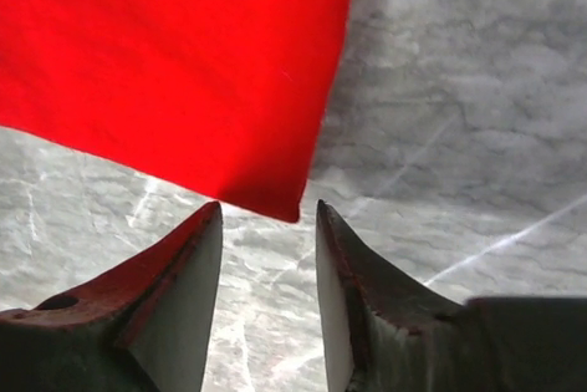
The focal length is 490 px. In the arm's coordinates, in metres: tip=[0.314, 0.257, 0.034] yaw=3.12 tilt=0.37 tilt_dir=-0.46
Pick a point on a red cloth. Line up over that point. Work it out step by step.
Red cloth: at (134, 11)
Where the gripper would land: (279, 189)
Error right in the image ≈ -0.042 m
Error up in the image ≈ 0.053 m
Image right, in the arm's axes = (cos(yaw), sin(yaw)) = (cos(3.12), sin(3.12)) = (-1.000, 0.022)
Image up, in the arm's axes = (-sin(yaw), cos(yaw)) = (-0.022, -1.000)
Move = error right * image right + error up * image up = -0.042 * (-1.000, 0.022) + 0.053 * (-0.022, -1.000) = (0.041, -0.054) m
New position = tip + move = (0.314, 0.257) + (0.041, -0.054) = (0.355, 0.203) m
Distance to move = sqrt(0.041^2 + (-0.054)^2) = 0.068 m
Lined up to begin with (within 0.02 m)? 0.068 >= 0.02, so no
